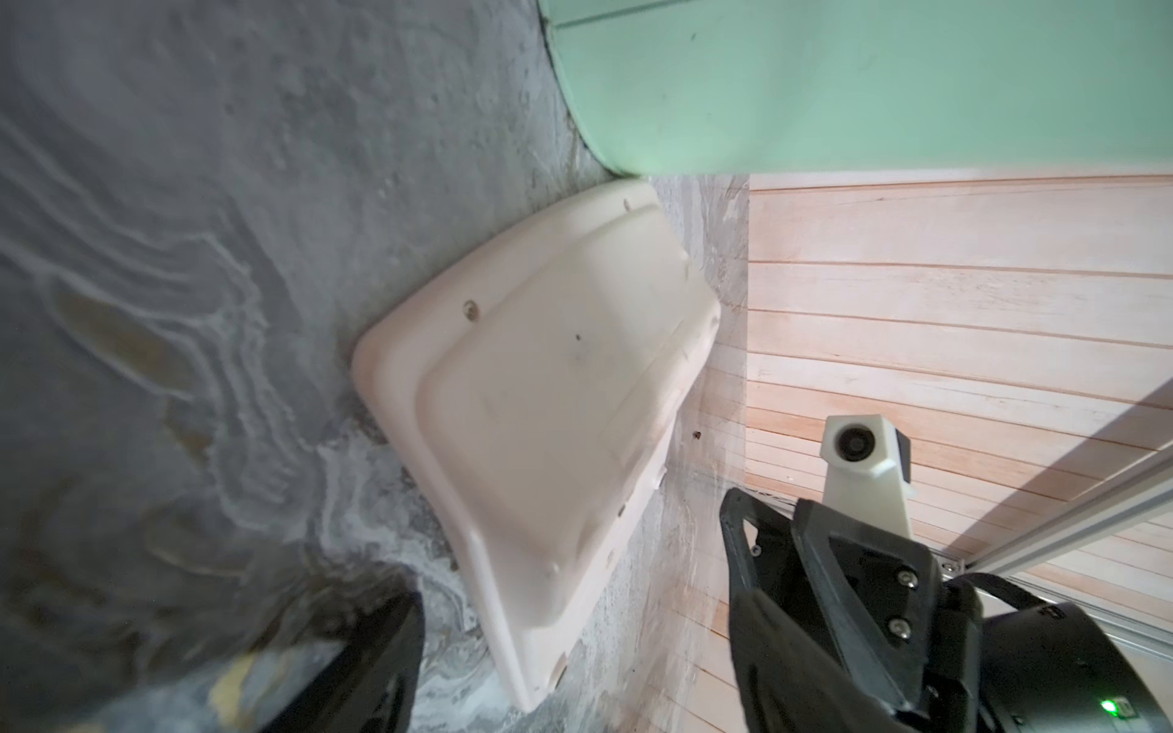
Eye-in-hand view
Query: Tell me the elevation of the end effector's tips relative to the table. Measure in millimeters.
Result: about 33 millimeters
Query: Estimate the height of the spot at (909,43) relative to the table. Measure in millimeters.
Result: about 71 millimeters
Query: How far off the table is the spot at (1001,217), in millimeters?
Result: about 157 millimeters
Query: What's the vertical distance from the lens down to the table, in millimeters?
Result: about 69 millimeters
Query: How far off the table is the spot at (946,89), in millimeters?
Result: about 78 millimeters
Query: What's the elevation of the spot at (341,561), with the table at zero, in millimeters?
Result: about 0 millimeters
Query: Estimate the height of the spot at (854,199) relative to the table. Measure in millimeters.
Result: about 67 millimeters
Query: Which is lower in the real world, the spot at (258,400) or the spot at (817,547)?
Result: the spot at (258,400)
